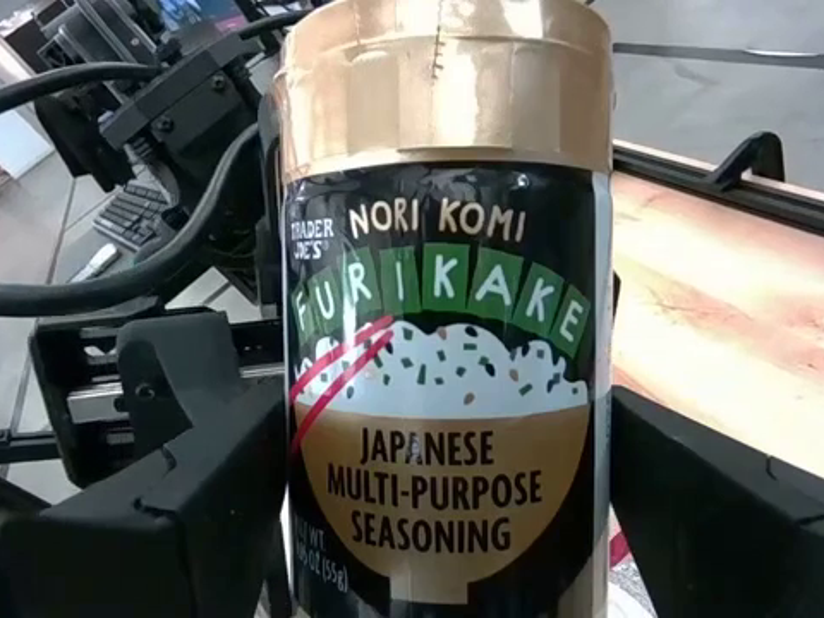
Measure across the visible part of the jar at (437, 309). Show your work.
Real size ≈ 5.3 cm
Endpoints: (284, 313), (615, 305)
Apparent size = √((615 − 284)² + (313 − 305)²) = 331 px
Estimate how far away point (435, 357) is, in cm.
7.7
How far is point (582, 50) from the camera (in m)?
0.080
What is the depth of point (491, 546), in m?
0.078
